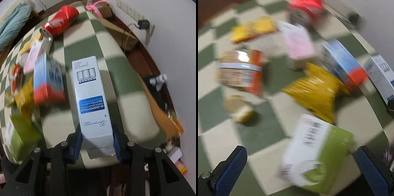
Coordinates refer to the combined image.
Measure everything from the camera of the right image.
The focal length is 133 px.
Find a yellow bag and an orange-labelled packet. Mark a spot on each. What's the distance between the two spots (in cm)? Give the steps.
Yellow bag: pixel (317, 91), depth ≈ 18.5 cm
Orange-labelled packet: pixel (242, 69), depth ≈ 20.5 cm
Offset across the image ≈ 13.1 cm
Depth offset = 20.5 - 18.5 = 2.0 cm
Distance = √(offset across the image² + depth offset²) = √(13.1² + 2.0²) = 13.3 cm
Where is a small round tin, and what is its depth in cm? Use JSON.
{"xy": [239, 108], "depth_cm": 21.1}
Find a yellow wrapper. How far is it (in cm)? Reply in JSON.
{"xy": [252, 31], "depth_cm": 25.7}
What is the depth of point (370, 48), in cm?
26.8
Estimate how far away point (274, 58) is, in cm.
25.0
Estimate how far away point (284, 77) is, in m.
0.239
